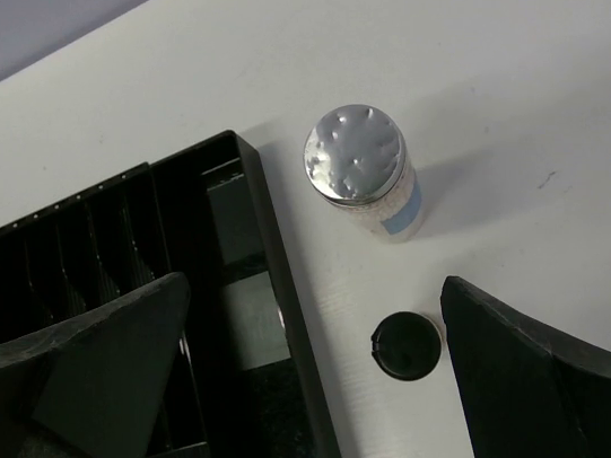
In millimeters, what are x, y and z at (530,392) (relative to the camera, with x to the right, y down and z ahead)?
(42, 31, 81)

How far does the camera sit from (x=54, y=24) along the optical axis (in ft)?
1.710

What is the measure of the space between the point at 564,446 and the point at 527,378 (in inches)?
0.58

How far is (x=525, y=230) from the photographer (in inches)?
13.66

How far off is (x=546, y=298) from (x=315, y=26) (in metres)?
0.331

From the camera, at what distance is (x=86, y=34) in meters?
0.543

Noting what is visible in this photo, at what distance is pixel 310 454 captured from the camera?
37.0 cm

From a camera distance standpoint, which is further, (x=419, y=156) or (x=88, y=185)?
(x=88, y=185)

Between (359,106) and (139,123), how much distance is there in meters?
0.324

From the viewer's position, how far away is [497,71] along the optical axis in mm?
377

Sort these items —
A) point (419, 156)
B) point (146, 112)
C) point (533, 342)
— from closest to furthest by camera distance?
point (533, 342), point (419, 156), point (146, 112)

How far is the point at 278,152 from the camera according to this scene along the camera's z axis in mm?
432

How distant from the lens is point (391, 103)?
40.4 cm

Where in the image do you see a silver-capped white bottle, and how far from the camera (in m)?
(356, 160), 0.246 m

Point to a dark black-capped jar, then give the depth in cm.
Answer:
(406, 345), 26.5 cm

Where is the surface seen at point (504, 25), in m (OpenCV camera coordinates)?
(0.176, -0.181, 0.383)

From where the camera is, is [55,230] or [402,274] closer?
[402,274]

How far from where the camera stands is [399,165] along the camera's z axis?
0.794 feet

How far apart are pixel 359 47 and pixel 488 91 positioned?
129mm
